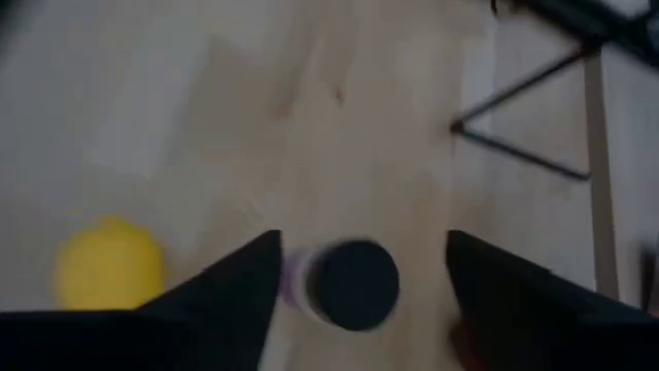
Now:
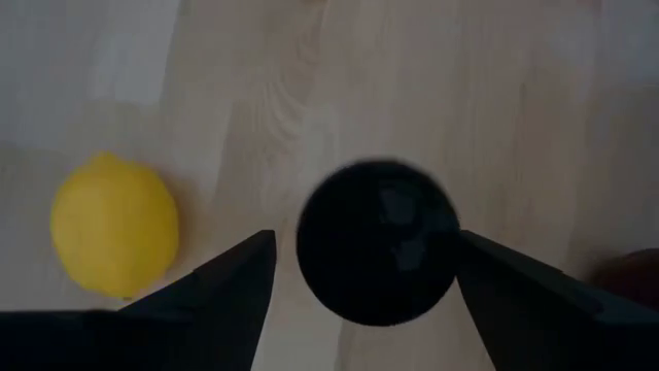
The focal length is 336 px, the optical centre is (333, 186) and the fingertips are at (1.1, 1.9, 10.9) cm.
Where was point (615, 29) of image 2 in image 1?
[461, 165]
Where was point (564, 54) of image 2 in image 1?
[434, 176]
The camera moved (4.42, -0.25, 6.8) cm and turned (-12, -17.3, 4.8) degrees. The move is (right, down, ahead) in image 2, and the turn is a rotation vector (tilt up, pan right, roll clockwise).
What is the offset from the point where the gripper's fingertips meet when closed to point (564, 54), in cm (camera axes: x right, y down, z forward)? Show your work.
In image 1: (434, 176)
Lens distortion: small, but the parallax is too slight for a reliable depth
Depth ≈ 20.4 cm
Right of the camera ≈ 14.3 cm
Down from the camera ≈ -8.2 cm
Offset = (right, down, depth) - fingertips = (14.3, -8.2, 20.4) - (1.1, 1.9, 10.9) = (13.2, -10.1, 9.5) cm
If I closed now, would that point be between the fingertips? no
